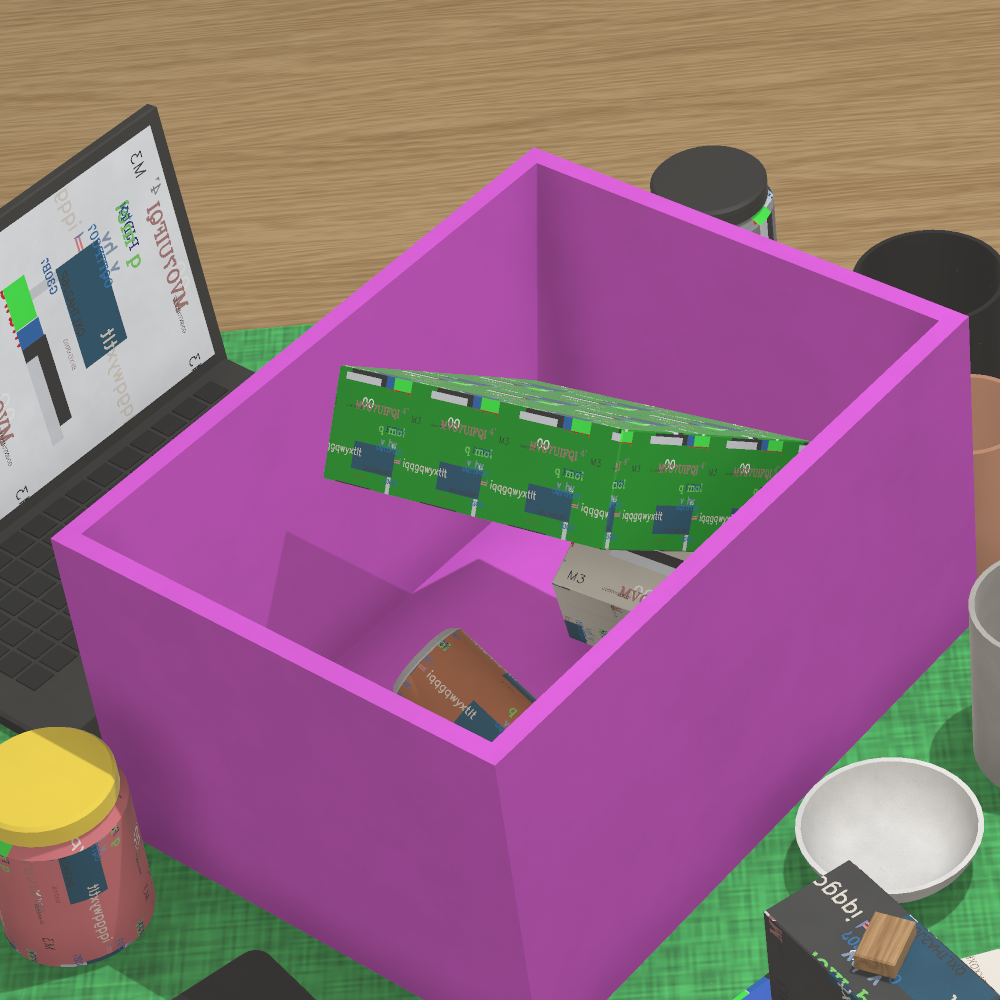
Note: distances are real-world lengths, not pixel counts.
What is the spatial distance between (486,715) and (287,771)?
13.3cm

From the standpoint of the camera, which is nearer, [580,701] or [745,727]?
[580,701]

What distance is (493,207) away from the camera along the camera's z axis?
2051mm

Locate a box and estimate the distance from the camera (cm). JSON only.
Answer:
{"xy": [548, 457], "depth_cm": 183.1}

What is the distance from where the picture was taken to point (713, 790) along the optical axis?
1887 mm

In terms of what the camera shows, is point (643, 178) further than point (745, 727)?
Yes

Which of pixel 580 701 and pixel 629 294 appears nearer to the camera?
pixel 580 701

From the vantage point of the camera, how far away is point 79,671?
209.5 centimetres

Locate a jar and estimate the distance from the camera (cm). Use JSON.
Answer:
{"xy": [69, 850], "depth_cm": 187.6}

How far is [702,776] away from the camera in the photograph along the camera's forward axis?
187.2 cm

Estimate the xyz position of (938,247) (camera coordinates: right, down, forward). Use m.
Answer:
(0.263, -0.152, 2.164)

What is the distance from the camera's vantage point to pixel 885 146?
3900mm

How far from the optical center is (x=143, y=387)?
2.253 meters

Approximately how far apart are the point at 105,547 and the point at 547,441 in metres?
0.235

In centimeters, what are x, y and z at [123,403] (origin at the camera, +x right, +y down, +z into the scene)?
(-23.5, -6.0, 224.4)

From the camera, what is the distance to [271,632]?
179.3cm

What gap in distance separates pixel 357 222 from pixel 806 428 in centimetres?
190.0

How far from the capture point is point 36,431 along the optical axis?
219.4 cm

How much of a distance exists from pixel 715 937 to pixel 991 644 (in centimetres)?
21.2
